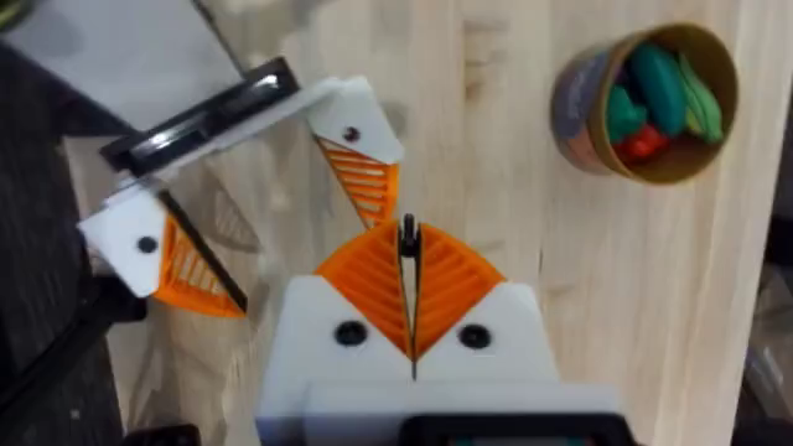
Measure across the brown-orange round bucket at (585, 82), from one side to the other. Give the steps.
Physical size ≈ 14.1 cm
Edge pixels: (628, 35), (665, 182)
Apparent size = sqrt((665 - 628)^2 + (182 - 35)^2) = 152 px
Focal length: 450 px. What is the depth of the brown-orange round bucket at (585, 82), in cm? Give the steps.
Depth = focal length * physical size / apparent size = 450 * 14.1 / 152 = 41.7 cm
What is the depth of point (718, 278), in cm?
57.6
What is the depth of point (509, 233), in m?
0.496
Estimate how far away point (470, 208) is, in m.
0.480
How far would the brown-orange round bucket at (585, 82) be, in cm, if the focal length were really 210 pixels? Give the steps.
Depth = focal length * physical size / apparent size = 210 * 14.1 / 152 = 19.5 cm
